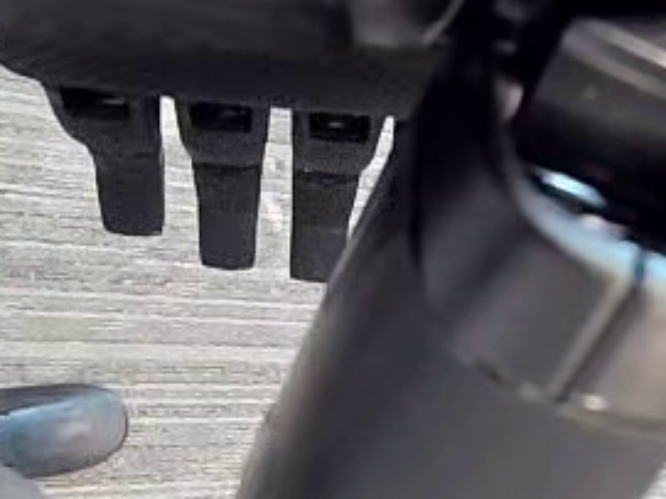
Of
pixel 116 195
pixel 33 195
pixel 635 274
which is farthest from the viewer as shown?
pixel 33 195

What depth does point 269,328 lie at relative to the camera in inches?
27.25

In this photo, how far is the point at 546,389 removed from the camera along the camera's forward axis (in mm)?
54

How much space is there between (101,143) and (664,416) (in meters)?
0.106

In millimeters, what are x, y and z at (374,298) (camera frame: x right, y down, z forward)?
(3, 4, 62)

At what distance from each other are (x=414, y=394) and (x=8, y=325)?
2.072 feet

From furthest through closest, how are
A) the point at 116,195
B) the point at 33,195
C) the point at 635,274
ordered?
1. the point at 33,195
2. the point at 116,195
3. the point at 635,274

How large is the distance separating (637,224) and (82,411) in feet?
1.996

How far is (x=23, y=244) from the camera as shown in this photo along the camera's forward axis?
2.091 feet

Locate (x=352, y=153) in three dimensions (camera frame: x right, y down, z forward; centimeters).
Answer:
(0.3, -1.6, 12.6)

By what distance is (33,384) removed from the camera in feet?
2.047

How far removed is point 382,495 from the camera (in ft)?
0.214

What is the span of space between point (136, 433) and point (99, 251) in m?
0.161

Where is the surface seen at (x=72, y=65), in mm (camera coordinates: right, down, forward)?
(-27, -19, 79)

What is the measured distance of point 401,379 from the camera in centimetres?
6.1

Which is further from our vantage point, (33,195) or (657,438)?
(33,195)

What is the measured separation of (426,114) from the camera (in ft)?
0.204

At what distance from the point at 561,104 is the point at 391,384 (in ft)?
0.084

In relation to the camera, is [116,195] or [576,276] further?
[116,195]

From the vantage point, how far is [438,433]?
0.060m

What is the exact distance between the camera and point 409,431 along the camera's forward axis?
61mm

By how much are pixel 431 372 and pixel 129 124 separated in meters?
0.084

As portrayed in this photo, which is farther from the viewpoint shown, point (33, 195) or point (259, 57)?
point (33, 195)
